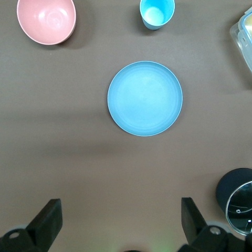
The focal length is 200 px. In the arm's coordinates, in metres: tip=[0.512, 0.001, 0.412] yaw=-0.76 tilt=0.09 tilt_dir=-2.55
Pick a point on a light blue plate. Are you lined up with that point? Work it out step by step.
Light blue plate: pixel (145, 98)
Where the gripper would land: (133, 118)
Error right in the picture ≈ 0.035 m
Error up in the picture ≈ 0.053 m
Picture right, in the arm's axes = (cos(yaw), sin(yaw)) = (cos(-0.76), sin(-0.76)) = (0.725, -0.689)
Picture up, in the arm's axes = (-sin(yaw), cos(yaw)) = (0.689, 0.725)
Move = error right * picture right + error up * picture up = 0.035 * (0.725, -0.689) + 0.053 * (0.689, 0.725) = (0.062, 0.014) m
Goal = tip + move = (0.512, 0.001) + (0.062, 0.014) = (0.574, 0.015) m
Length of the move = sqrt(0.062^2 + 0.014^2) = 0.064 m
Lined up (within 0.02 m)? 0.064 >= 0.02, so no
